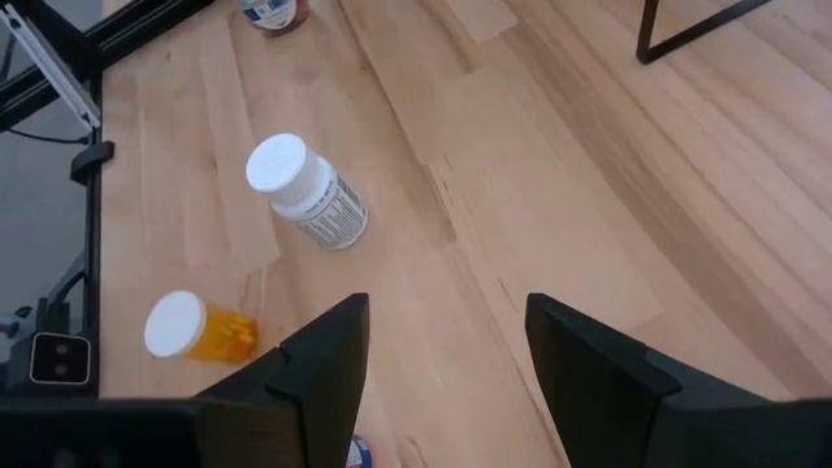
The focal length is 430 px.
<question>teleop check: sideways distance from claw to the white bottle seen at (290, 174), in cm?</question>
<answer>8.6 left</answer>
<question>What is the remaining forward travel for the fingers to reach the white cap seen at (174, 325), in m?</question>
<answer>0.144</answer>
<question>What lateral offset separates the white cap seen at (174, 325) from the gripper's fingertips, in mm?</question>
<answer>168 left</answer>
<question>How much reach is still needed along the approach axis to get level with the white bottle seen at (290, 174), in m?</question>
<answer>0.161</answer>
